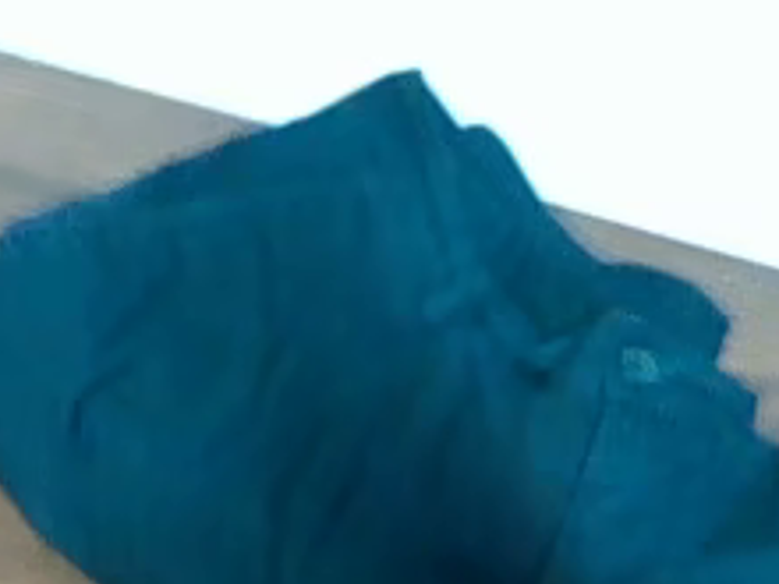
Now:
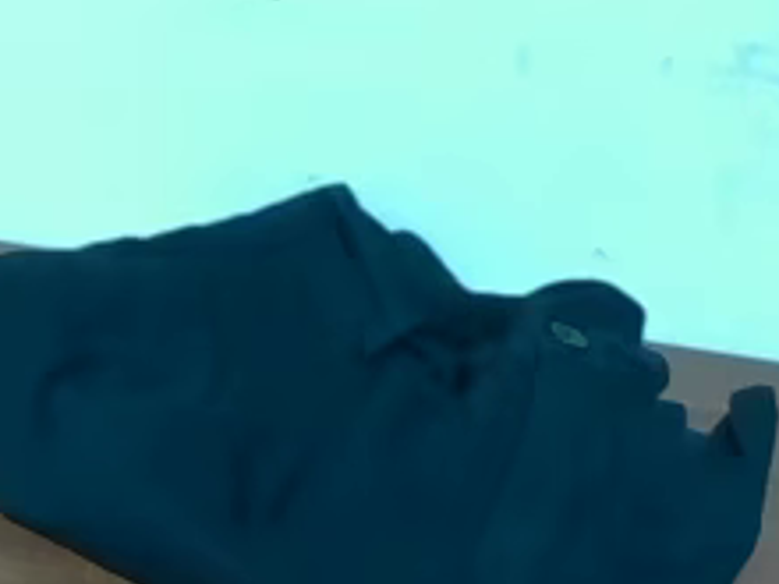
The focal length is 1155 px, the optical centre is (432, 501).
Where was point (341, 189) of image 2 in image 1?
[413, 77]
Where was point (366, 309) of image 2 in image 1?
[430, 259]
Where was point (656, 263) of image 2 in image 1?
[769, 187]
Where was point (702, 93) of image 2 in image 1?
out of view
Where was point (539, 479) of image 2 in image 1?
[577, 570]
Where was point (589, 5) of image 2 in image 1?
out of view
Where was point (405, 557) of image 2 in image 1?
out of view
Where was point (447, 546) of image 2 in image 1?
out of view
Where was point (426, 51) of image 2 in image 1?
out of view
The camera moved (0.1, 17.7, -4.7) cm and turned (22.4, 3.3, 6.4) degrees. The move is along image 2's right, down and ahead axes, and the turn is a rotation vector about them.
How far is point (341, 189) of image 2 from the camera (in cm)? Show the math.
Same point in image 1: (413, 77)
Lens distortion: small
With the camera's turn undone = (413, 77) rotated by (-22.4, -3.3, -6.4) degrees = (329, 553)
Shift in y = 553 − 189 = 364 px
Pixels from centre = 553 − 501 = 52 px
Depth = (focal length × move down − pixels from centre × move ahead) / shift = (1155 × 17.7 − 52 × (-4.7)) / 364 = (20443.5 − (-244.4)) / 364 = 20687.9 / 364 = 56.8 cm
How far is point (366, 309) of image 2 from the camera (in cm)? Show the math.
Same point in image 1: (430, 259)
Lens distortion: small
With the camera's turn undone = (430, 259) rotated by (-22.4, -3.3, -6.4) degrees = (361, 721)
Shift in y = 721 − 309 = 412 px
Pixels from centre = 721 − 501 = 220 px
Depth = (focal length × move down − pixels from centre × move ahead) / shift = (1155 × 17.7 − 220 × (-4.7)) / 412 = (20443.5 − (-1034)) / 412 = 21477.5 / 412 = 52.1 cm
